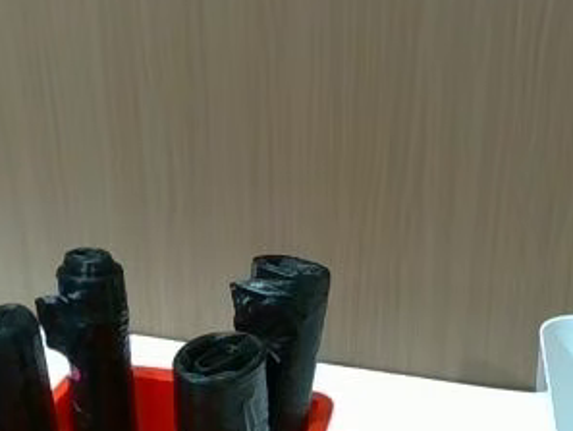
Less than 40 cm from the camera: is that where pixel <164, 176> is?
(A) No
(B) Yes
A
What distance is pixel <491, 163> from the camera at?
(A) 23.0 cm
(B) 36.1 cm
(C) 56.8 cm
C
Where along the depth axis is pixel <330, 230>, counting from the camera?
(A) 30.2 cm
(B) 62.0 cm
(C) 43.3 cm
B
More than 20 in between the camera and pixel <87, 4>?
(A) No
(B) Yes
B
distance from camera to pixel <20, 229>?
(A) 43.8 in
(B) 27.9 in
B
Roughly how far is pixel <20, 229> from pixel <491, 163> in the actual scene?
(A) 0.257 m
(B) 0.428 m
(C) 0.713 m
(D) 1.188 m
B
